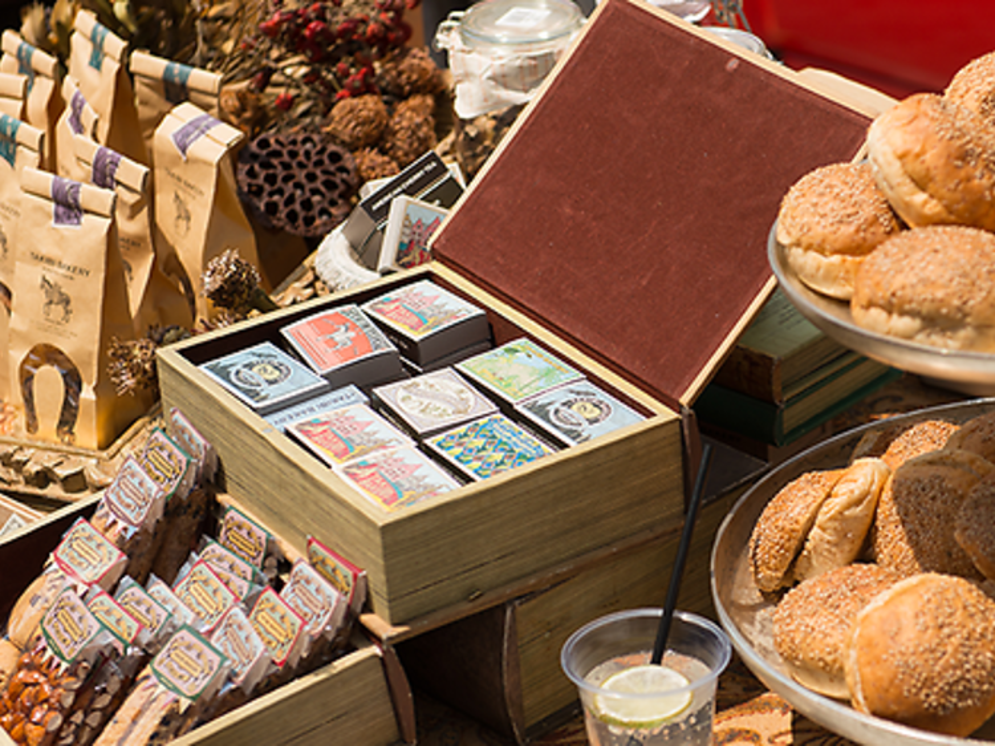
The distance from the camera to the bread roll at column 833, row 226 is 34 inches.
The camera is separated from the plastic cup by 37 inches.
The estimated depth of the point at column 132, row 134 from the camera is 58 inches.
